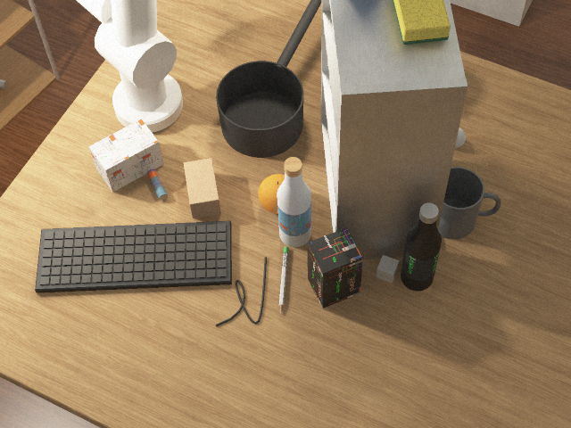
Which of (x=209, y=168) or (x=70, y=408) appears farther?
(x=209, y=168)

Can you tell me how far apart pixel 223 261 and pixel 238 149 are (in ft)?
0.838

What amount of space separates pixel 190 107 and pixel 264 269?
41.0cm

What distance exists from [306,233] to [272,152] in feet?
0.685

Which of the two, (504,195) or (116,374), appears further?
(504,195)

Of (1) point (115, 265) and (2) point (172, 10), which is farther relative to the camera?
(2) point (172, 10)

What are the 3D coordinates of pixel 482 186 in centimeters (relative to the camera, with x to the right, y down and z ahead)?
(35.4, -4.9, 179.8)

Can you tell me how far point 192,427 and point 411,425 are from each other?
14.56 inches

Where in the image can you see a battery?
(157, 185)

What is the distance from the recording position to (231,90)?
2005 mm

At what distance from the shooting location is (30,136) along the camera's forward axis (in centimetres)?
298.6

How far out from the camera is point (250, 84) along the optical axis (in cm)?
202.5

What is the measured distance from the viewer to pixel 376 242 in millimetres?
1795

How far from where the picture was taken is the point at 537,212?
6.196 ft

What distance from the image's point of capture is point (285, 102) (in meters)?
2.035

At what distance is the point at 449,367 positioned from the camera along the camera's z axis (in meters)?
1.731

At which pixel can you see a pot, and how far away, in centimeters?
[264, 101], 203.8 centimeters

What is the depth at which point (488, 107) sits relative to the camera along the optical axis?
2020 millimetres

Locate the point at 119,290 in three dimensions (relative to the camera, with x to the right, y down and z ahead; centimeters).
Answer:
(-30.4, 13.9, 182.6)
